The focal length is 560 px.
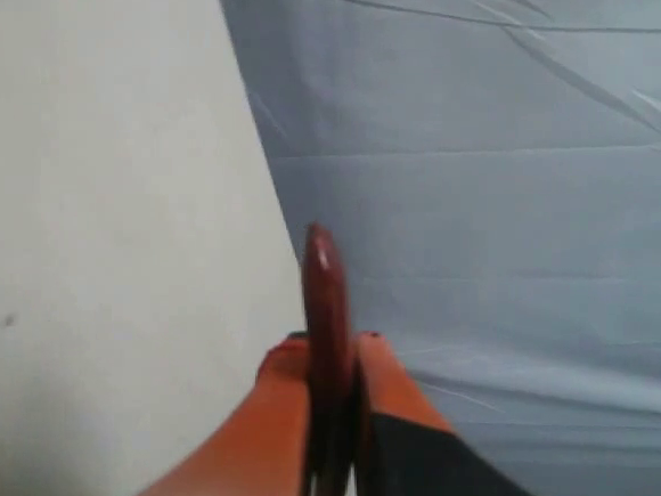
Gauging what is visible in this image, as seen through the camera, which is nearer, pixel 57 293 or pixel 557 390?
pixel 57 293

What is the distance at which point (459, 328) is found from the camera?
2.850 feet

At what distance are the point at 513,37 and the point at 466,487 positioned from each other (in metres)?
0.470

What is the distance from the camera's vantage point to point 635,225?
2.114ft

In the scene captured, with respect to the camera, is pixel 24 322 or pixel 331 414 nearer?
pixel 331 414

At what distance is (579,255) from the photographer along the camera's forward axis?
700mm

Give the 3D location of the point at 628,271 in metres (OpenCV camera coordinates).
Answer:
(0.376, 0.030, 0.716)

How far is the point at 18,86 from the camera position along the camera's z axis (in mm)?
167

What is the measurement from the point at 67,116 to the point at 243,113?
199mm

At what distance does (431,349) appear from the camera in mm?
930

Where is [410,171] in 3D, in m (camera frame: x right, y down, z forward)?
(0.087, -0.083, 0.606)

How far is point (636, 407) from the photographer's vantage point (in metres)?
1.030

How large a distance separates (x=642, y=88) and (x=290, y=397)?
0.522 m

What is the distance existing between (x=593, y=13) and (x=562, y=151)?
0.152 m

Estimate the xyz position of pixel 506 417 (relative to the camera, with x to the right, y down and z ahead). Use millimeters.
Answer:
(350, 337, 1141)

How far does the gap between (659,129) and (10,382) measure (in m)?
0.563

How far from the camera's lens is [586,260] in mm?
705

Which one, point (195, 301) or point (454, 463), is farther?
point (195, 301)

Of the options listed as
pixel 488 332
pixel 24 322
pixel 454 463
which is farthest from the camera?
pixel 488 332

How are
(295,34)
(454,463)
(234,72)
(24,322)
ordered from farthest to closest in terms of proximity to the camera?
(295,34), (234,72), (24,322), (454,463)

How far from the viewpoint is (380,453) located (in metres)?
0.075

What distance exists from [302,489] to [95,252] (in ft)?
0.562

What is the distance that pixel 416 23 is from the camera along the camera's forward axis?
1.527 feet
